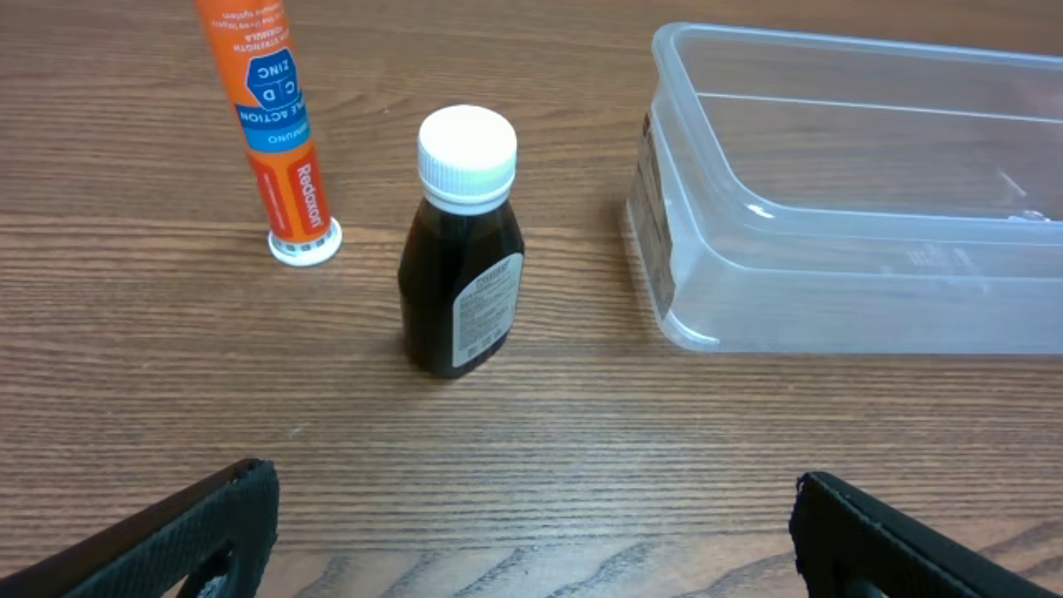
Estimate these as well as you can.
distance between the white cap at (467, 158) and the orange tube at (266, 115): 9.6 cm
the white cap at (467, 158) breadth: 2.7 cm
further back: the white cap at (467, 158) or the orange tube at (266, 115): The orange tube
